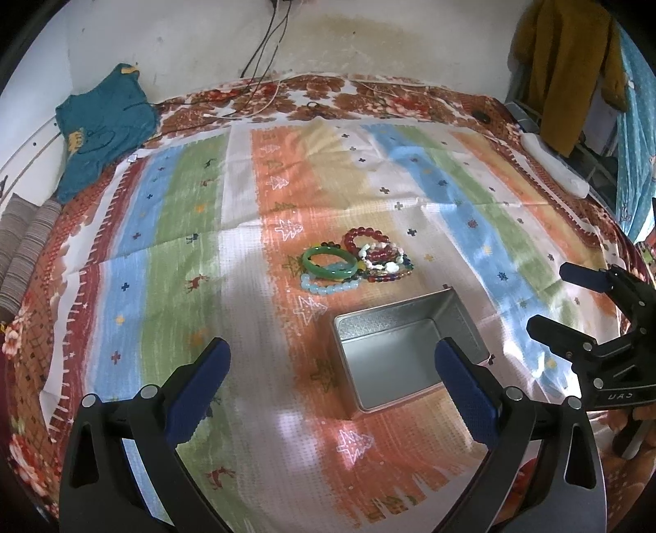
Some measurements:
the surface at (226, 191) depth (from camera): 41.7cm
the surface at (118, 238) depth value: 33.6cm
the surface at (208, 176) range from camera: 44.2cm
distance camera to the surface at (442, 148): 61.9cm
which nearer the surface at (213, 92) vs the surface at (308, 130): the surface at (308, 130)
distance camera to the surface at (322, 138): 55.5cm
